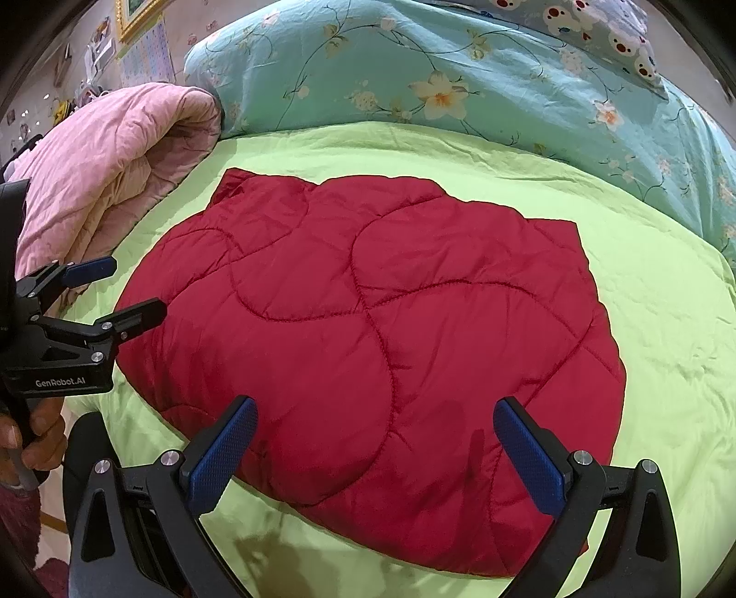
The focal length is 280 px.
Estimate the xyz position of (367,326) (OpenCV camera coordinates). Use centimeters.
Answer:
(-0.3, 0.7, 16.5)

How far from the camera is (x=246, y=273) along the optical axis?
0.657 ft

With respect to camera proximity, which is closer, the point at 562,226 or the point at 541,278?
the point at 541,278

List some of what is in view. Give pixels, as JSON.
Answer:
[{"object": "rumpled pink quilt", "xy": [115, 152]}]

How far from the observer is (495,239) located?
0.663 ft

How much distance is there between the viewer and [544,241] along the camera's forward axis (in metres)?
0.21

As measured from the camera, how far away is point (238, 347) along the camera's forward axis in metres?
0.17

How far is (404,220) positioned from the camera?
0.742ft

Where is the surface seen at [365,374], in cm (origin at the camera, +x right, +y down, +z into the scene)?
(-0.3, 3.2, 15.0)

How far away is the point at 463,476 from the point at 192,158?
33.82 inches

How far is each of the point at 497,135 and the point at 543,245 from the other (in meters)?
0.39

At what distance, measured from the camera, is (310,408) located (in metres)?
0.14

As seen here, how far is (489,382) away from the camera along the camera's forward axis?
0.460 feet

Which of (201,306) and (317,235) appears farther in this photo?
(317,235)

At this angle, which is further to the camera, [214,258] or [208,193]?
[208,193]

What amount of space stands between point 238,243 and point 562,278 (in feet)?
0.88

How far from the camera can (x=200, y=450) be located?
0.07 metres

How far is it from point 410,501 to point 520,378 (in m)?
0.09
